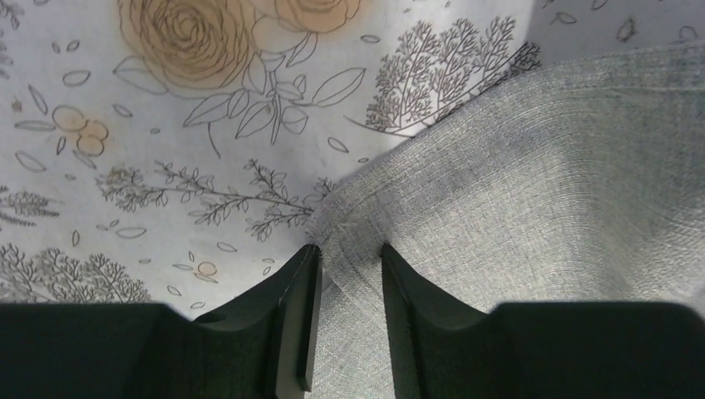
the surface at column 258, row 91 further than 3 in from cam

yes

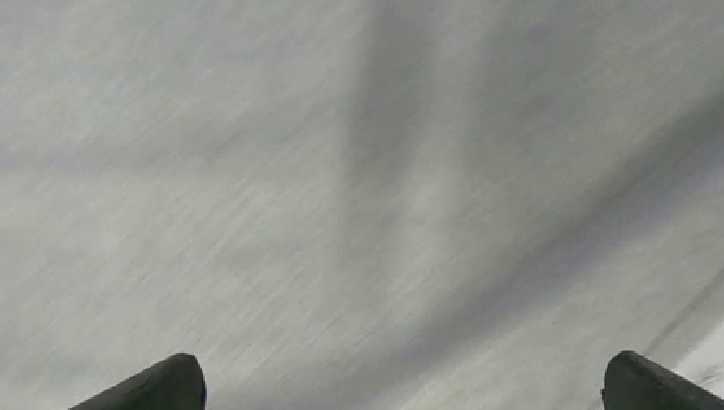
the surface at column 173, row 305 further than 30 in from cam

no

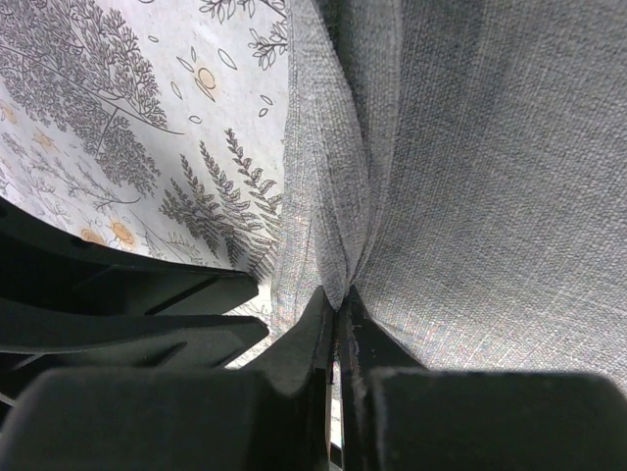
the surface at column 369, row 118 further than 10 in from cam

no

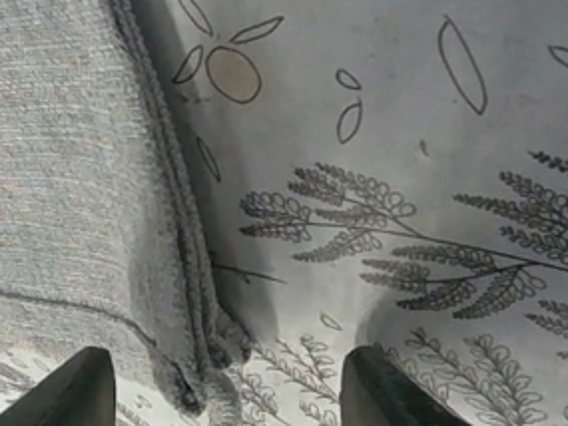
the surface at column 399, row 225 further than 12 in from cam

no

